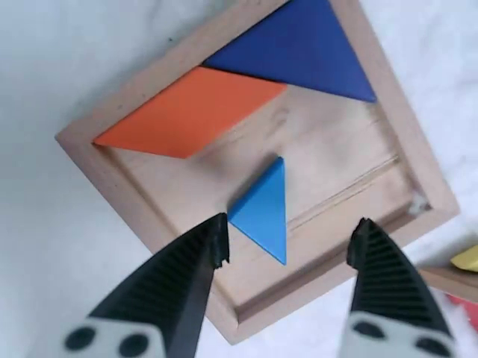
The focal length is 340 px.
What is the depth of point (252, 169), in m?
0.15
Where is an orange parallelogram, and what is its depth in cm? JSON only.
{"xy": [190, 112], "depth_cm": 13.2}
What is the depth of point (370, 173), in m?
0.16
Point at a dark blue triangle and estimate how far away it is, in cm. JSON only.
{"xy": [299, 48], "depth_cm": 13.0}
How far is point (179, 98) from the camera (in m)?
0.13
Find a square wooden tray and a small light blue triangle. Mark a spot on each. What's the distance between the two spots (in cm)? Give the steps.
Square wooden tray: pixel (89, 153), depth ≈ 13.5 cm
Small light blue triangle: pixel (265, 209), depth ≈ 14.8 cm
Offset across the image ≈ 7.5 cm
Depth offset = 14.8 − 13.5 = 1.3 cm
Distance = √(offset across the image² + depth offset²) = √(7.5² + 1.3²) = 7.6 cm
